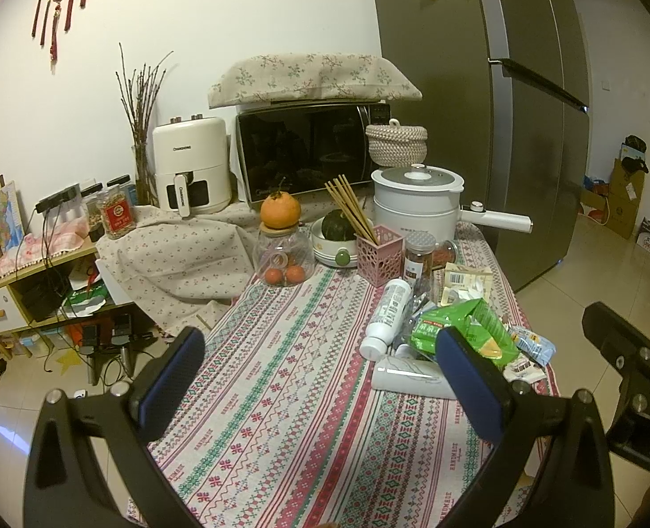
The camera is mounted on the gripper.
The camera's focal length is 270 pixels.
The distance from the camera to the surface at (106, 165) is 71.2 cm.
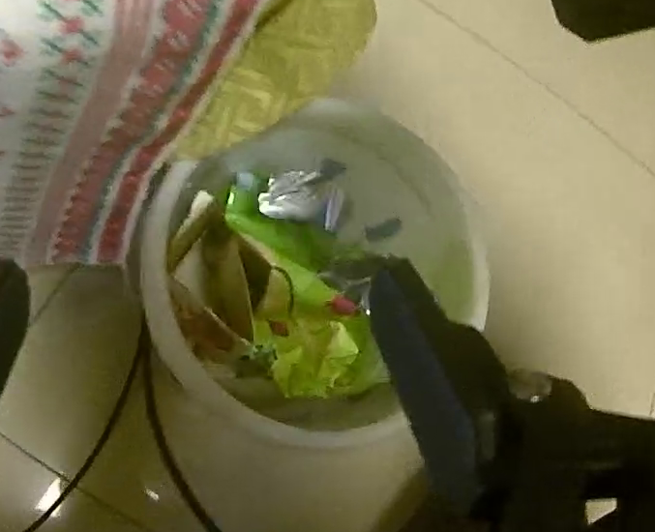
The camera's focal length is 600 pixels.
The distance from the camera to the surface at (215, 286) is 33.3 cm.
